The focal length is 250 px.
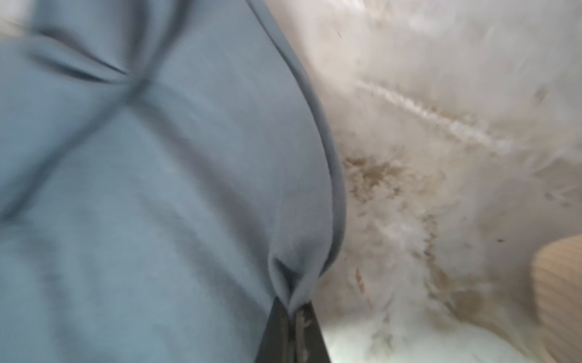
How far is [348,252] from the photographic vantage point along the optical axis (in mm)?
116

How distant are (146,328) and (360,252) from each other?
0.317 ft

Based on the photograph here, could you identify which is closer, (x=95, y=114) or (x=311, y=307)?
(x=311, y=307)

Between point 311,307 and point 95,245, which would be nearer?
point 311,307

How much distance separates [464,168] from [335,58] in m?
0.074

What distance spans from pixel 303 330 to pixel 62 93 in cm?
14.5

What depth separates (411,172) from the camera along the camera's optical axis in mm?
112

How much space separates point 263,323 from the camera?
118mm

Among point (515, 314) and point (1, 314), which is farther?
point (1, 314)

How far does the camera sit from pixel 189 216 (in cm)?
11.4

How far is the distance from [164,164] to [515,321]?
15.7cm

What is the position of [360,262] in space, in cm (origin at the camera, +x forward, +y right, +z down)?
(11.5, 3.1, 3.3)

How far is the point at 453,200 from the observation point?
0.357 ft

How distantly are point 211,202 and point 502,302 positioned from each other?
125 millimetres

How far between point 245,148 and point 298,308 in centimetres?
6.7

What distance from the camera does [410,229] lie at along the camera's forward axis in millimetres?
112

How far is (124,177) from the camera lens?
0.119 m

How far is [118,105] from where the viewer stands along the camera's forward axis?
0.122 m

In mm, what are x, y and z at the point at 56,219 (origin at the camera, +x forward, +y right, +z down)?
(123, -111, 16)

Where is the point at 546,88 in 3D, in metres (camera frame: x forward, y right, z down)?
(0.103, 0.107, -0.037)

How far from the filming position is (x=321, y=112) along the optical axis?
119 millimetres
